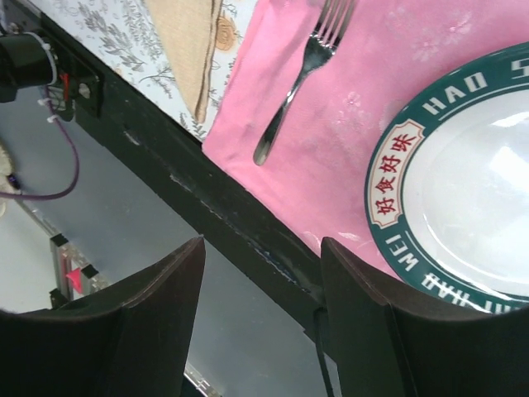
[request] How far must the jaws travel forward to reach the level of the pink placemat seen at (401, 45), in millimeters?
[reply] 130
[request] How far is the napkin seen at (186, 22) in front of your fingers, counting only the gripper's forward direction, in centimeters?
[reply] 23.1
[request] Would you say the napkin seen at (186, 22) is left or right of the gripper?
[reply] left
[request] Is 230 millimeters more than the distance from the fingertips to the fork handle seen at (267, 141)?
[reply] yes
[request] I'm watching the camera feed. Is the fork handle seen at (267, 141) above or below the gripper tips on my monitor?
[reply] above
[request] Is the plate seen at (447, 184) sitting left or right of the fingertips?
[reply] right
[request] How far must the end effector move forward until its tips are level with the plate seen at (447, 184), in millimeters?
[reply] 77
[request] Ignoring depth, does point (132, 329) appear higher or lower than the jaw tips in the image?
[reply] lower
